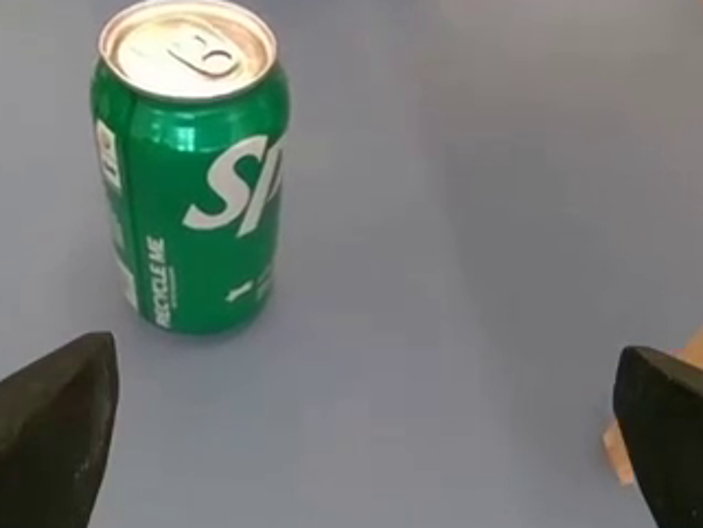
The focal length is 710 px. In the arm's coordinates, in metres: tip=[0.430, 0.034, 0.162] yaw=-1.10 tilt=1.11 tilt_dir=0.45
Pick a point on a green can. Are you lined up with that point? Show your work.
Green can: pixel (185, 165)
Where the gripper would land if it went straight down: below the image
Gap right in the image ≈ -0.046 m
Gap up in the image ≈ 0.109 m
Image right, in the arm's axes = (cos(yaw), sin(yaw)) = (cos(-1.10), sin(-1.10)) = (0.454, -0.891)
Image up, in the arm's axes = (-sin(yaw), cos(yaw)) = (0.891, 0.454)
Move = gap right * image right + gap up * image up = -0.046 * (0.454, -0.891) + 0.109 * (0.891, 0.454) = (0.076, 0.090) m
Goal = tip + move = (0.430, 0.034) + (0.076, 0.090) = (0.506, 0.124) m
Distance to move = sqrt(0.076^2 + 0.090^2) = 0.118 m
Lined up (within 0.02 m)? 0.118 >= 0.02, so no
